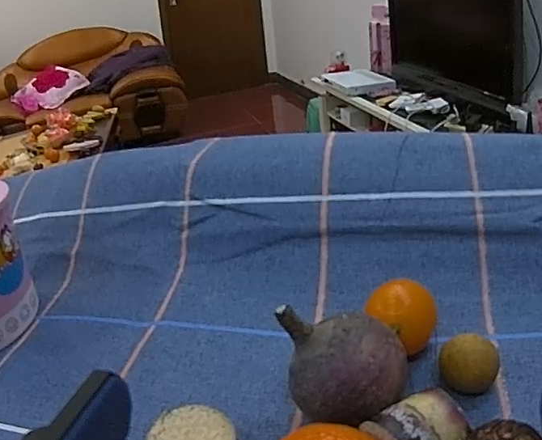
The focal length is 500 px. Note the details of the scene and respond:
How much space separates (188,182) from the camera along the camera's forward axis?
12.91 inches

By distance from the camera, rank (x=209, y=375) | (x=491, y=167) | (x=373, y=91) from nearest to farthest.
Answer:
(x=209, y=375), (x=491, y=167), (x=373, y=91)

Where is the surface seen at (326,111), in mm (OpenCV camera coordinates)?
(267, -539, 2403)

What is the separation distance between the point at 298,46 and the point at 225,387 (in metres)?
3.80

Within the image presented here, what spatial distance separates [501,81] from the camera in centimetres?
143.6

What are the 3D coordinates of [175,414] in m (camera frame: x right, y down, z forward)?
(-0.038, 0.073, 0.176)

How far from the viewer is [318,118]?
8.572 ft

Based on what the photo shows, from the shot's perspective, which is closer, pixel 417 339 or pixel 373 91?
pixel 417 339

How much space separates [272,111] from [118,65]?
1.21 m

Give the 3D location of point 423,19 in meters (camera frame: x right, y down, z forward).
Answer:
(0.573, -0.785, 1.748)

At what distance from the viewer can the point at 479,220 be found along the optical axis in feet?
0.87

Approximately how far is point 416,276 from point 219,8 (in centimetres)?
431.5

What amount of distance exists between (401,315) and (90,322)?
181mm

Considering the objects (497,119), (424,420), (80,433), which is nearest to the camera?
(80,433)

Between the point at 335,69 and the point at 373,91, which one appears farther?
the point at 335,69

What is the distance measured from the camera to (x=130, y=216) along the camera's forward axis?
33.5cm

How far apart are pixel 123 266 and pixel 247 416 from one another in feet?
0.51

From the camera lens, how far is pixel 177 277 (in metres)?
0.30

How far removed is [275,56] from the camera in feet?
14.38

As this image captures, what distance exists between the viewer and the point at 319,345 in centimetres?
18.3

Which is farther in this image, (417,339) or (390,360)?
(417,339)

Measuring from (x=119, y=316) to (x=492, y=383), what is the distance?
207mm

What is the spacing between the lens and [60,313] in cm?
29.5
